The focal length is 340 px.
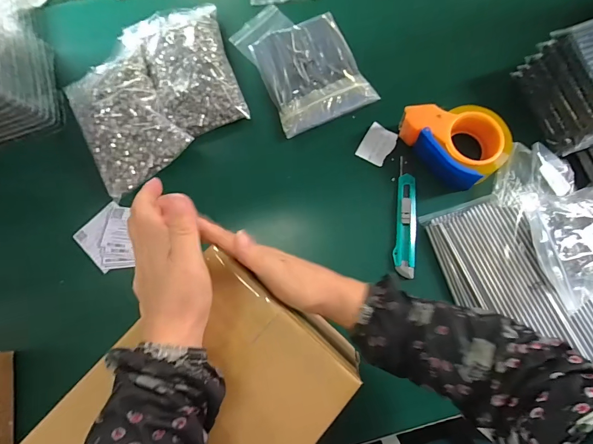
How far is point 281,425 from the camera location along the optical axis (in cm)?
26.4

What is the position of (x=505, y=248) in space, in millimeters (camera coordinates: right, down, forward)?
(277, 35, 416)

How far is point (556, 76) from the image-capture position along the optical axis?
0.417m

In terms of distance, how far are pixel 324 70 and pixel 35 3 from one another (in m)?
0.568

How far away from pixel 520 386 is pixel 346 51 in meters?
0.519

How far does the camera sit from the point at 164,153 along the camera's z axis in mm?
524

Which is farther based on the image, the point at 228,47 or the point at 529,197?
the point at 228,47

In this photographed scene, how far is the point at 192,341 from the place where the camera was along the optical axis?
24.8 centimetres

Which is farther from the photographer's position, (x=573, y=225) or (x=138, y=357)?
(x=573, y=225)

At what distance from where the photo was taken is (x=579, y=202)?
0.361 metres

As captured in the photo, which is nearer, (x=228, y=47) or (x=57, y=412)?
(x=57, y=412)

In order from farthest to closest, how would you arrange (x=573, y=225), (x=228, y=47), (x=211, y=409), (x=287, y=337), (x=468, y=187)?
(x=228, y=47) > (x=468, y=187) > (x=573, y=225) > (x=287, y=337) > (x=211, y=409)

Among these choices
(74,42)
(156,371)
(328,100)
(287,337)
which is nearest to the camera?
(156,371)

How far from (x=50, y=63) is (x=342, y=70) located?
503 millimetres

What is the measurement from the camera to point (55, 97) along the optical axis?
60.8cm

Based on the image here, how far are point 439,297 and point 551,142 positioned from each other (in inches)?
11.36

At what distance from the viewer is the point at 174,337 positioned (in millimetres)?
242

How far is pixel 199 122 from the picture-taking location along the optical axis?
1.769 ft

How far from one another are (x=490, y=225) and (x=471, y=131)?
0.475ft

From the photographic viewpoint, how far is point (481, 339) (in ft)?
0.807

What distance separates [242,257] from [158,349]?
8.4cm

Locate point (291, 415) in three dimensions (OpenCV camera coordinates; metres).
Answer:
(-0.003, 0.151, 0.264)

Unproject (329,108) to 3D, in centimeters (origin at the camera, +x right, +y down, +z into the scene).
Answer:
(5.4, -17.5, 51.5)
